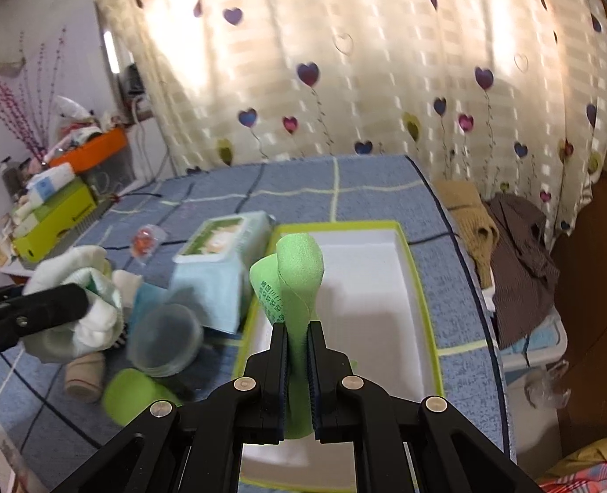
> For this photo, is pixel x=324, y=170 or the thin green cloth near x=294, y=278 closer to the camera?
The thin green cloth near x=294, y=278 is closest.
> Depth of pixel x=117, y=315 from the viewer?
Its depth is about 4.5 inches.
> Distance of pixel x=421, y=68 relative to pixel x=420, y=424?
Roughly 25.7 inches.
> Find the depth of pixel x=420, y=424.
Close to 2.4 inches.
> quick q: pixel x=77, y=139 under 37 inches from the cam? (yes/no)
yes
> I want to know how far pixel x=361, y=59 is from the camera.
Estimated at 19.4 inches.
